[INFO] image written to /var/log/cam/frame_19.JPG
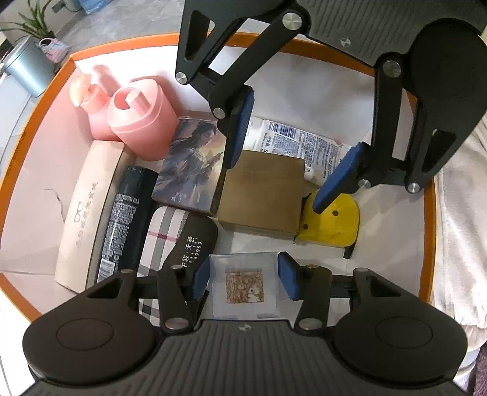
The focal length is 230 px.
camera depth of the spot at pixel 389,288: 74 millimetres.
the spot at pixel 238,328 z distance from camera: 60 millimetres.
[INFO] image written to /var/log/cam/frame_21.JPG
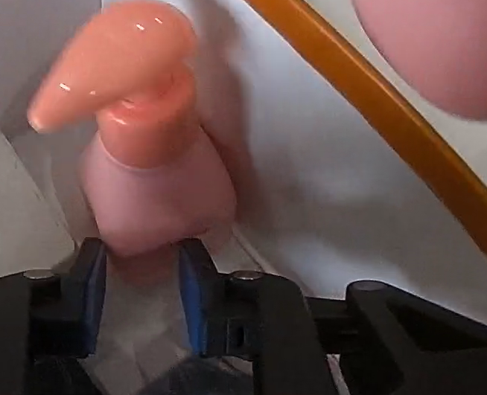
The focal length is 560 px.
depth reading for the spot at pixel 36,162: 170 millimetres.
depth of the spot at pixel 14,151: 165 millimetres.
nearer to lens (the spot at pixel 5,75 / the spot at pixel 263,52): The spot at pixel 263,52.
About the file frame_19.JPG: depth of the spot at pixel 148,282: 89 millimetres.
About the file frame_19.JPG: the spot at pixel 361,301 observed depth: 68 millimetres.
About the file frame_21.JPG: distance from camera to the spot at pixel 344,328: 96 millimetres.
